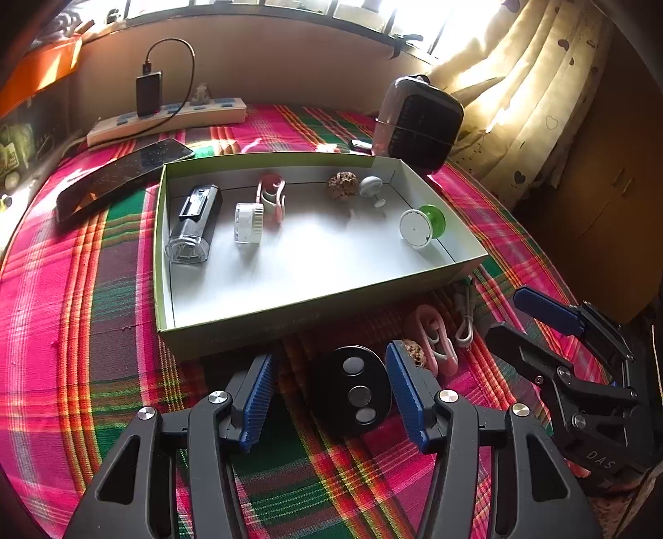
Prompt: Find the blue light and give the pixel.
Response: Not visible.

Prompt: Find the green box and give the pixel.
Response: (249, 328)

